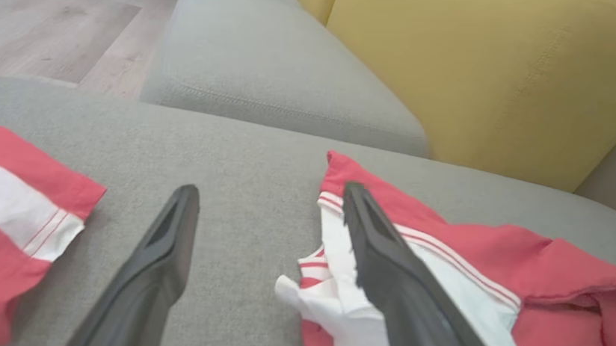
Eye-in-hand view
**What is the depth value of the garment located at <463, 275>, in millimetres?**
273 mm.

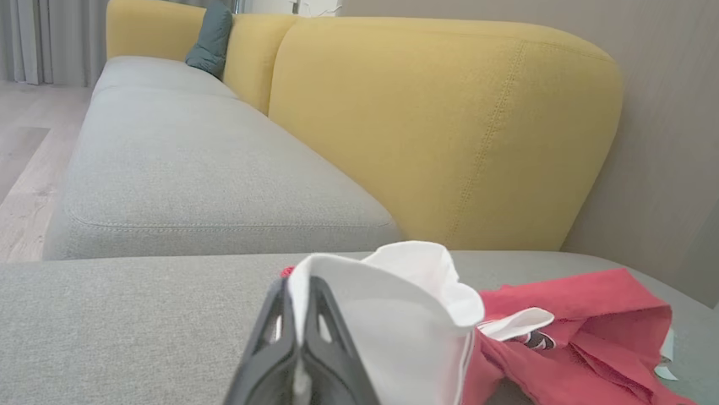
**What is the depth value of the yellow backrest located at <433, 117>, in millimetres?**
768 mm.

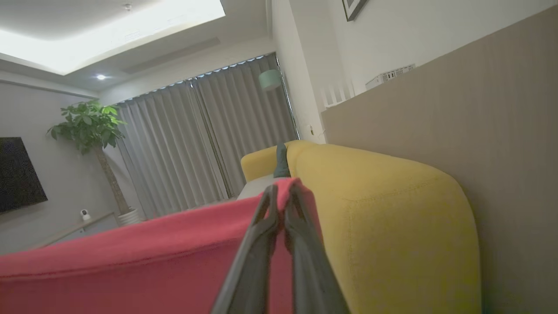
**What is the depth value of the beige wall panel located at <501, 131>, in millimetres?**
367 mm.

